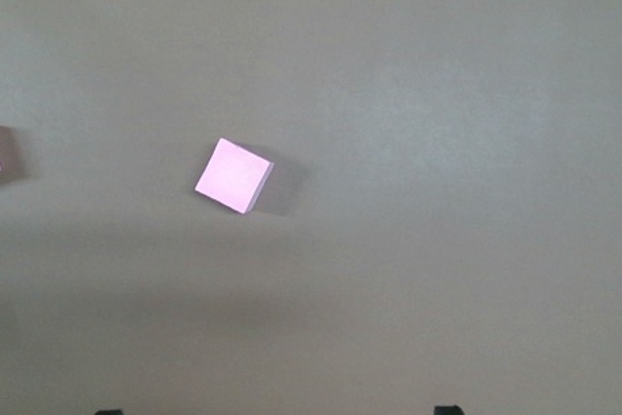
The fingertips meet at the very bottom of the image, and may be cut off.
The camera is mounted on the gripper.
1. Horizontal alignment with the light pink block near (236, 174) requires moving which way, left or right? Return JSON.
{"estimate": "left"}
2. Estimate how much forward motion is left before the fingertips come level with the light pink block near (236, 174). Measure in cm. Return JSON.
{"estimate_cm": 40.7}
